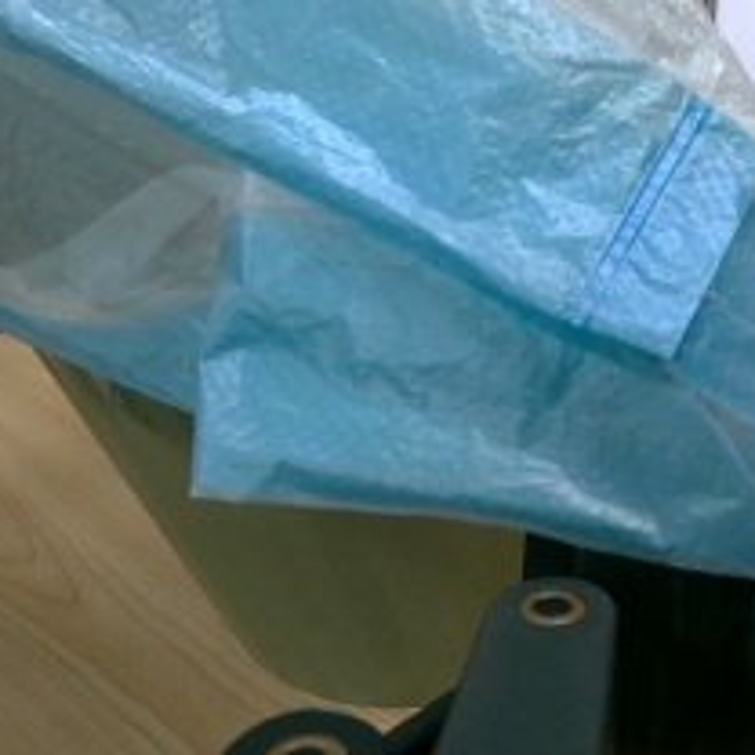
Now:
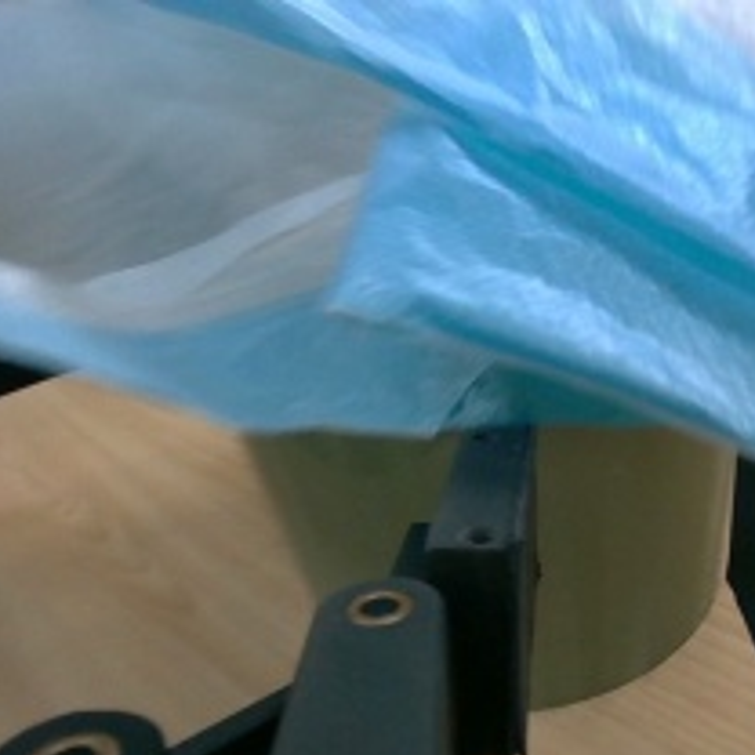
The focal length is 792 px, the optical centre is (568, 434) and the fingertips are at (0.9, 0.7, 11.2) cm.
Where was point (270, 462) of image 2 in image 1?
[103, 429]
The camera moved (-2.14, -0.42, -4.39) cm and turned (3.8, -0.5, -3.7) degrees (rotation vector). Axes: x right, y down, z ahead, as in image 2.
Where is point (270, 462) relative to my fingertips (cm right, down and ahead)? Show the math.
In image 1: (103, 429)
Lens distortion: small
Corrected for the turn = (103, 429) rotated by (-3.8, 0.5, 3.7) degrees = (112, 452)
Parallax in x = 112 − 270 = -158 px
Pixels from centre = 112 − 568 = -456 px
Depth = (focal length × move right − pixels from centre × move ahead) / parallax = (792 × (-2.14) − (-456) × (-4.39)) / (-158) = (-1694.88 − 2001.84) / (-158) = -3696.72 / (-158) = 23.4 cm
Right of the camera = (x − centre x) × depth / focal length = (270 − 568) × 23.4 / 792 = -8.8 cm
Down from the camera = (y − centre y) × depth / focal length = (462 − 434) × 23.4 / 792 = 0.8 cm
From the fingertips = (right, down, depth) − fingertips = (-8.8, 0.8, 23.4) − (0.9, 0.7, 11.2) = (-9.7, 0.1, 12.2) cm
Would the fingertips close on that exact spot? no
